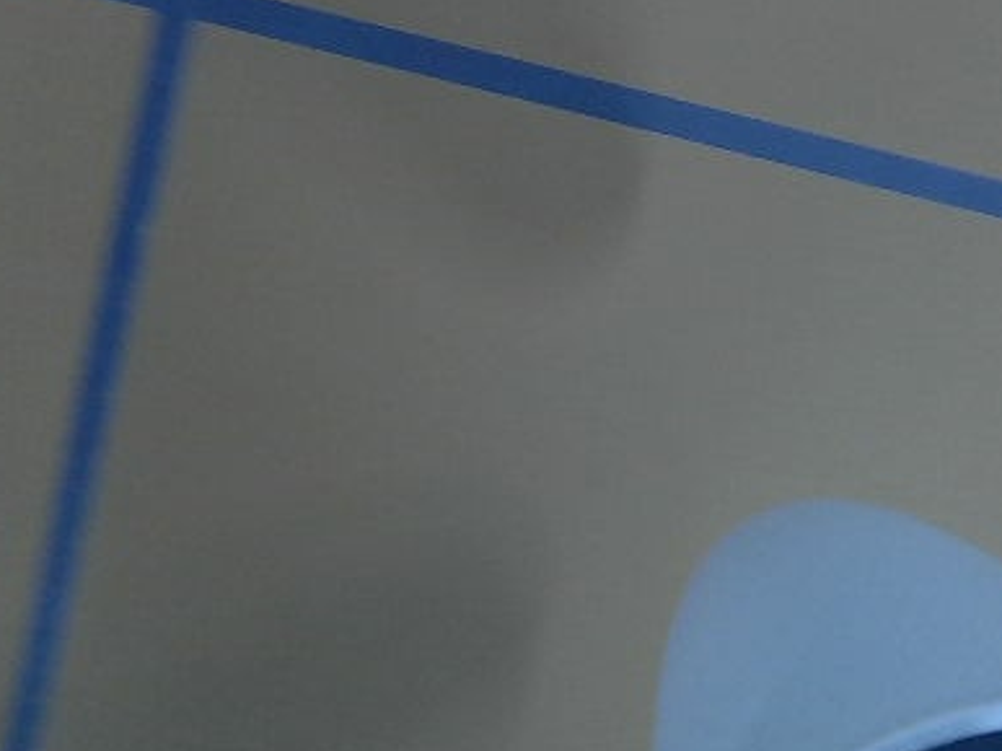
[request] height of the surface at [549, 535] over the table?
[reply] 0.0 cm
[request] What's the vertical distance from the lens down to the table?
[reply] 32.5 cm
